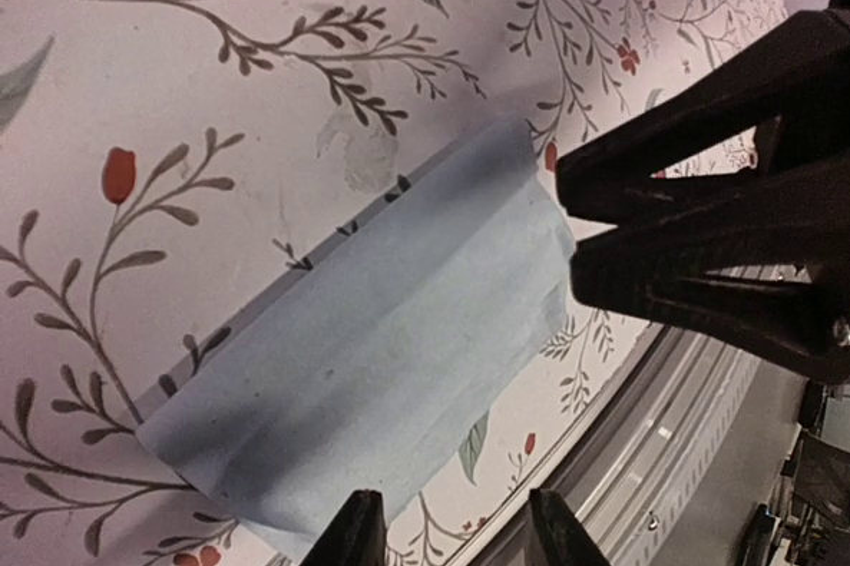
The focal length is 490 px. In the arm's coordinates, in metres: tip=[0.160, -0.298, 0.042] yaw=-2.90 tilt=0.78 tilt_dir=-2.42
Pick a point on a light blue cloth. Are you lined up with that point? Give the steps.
Light blue cloth: pixel (354, 386)
Going straight down, the gripper lands at: (357, 444)
Gap right in the image ≈ 0.000 m
Gap up in the image ≈ 0.016 m
Image right, in the arm's axes = (cos(yaw), sin(yaw)) = (cos(-2.90), sin(-2.90)) = (-0.971, -0.239)
Image up, in the arm's axes = (-sin(yaw), cos(yaw)) = (0.239, -0.971)
Move = gap right * image right + gap up * image up = 0.000 * (-0.971, -0.239) + 0.016 * (0.239, -0.971) = (0.004, -0.016) m
Target = tip + move = (0.160, -0.298) + (0.004, -0.016) = (0.164, -0.314) m
Distance to move = sqrt(0.004^2 + (-0.016)^2) = 0.016 m
Lined up (within 0.02 m)? 0.016 < 0.02, so yes
